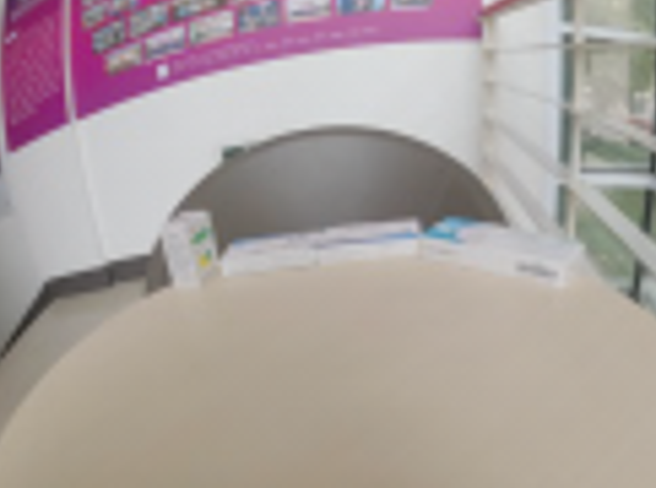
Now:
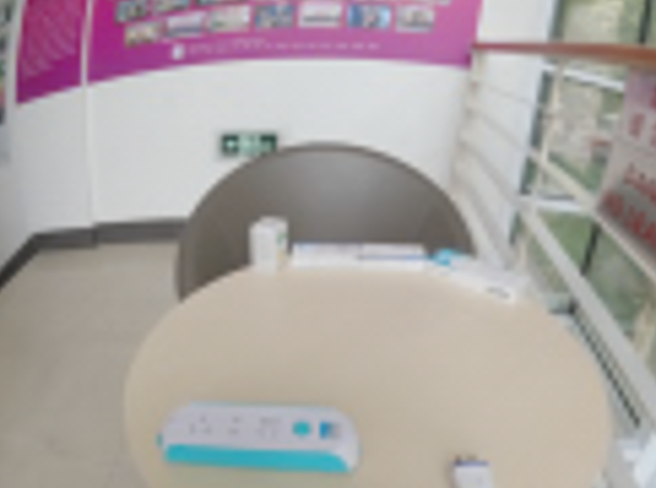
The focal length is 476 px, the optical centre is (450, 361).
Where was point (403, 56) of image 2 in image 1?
[407, 36]
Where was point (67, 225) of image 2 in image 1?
[80, 267]
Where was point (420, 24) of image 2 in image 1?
[418, 0]
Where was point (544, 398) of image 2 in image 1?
[641, 466]
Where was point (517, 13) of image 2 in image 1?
out of view
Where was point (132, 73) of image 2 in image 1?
[121, 101]
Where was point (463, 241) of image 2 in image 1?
[494, 219]
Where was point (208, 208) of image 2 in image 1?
hidden
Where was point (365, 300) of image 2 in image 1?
[316, 309]
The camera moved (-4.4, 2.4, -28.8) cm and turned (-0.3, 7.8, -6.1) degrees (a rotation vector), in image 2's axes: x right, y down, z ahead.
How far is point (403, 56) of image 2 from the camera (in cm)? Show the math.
Same point in image 1: (407, 36)
Lens distortion: too large to triangulate
Estimated depth ~ 203.0 cm
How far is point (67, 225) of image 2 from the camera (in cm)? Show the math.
Same point in image 1: (80, 267)
Lens distortion: too large to triangulate
Estimated depth ~ 217.6 cm
